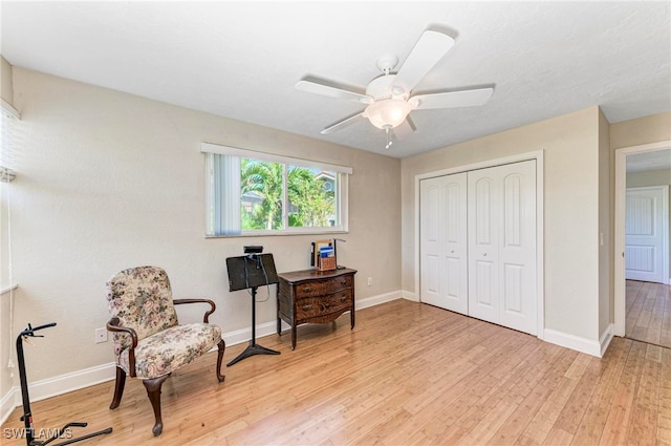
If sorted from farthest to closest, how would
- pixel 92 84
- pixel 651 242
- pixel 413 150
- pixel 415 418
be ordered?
pixel 651 242 → pixel 413 150 → pixel 92 84 → pixel 415 418

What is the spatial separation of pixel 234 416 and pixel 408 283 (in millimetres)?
3214

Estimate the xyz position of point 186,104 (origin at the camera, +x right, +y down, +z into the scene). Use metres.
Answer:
(-1.40, -1.11, 2.45)

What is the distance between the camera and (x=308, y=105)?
2.46 metres

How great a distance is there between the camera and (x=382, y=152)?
407 centimetres

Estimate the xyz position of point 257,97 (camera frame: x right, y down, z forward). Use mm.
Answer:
(-687, -1106, 2305)

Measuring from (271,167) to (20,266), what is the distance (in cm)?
216

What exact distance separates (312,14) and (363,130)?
1769mm

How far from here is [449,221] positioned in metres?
3.81

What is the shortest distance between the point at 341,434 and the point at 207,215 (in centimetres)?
218

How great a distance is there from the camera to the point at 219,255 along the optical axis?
2717mm

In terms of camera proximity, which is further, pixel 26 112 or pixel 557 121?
pixel 557 121

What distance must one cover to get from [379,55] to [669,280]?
751cm

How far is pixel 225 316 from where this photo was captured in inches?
108

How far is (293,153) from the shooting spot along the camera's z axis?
321 centimetres

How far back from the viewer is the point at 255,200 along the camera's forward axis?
3.00m

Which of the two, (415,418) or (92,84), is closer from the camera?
(415,418)

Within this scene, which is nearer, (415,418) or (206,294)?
(415,418)

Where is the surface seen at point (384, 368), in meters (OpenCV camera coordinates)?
(0.43, 1.28, 2.31)

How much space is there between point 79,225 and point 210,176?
1.07 m

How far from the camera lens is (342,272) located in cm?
310

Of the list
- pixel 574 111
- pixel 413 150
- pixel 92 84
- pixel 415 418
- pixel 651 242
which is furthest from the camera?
pixel 651 242

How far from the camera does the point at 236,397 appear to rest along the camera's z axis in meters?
1.96
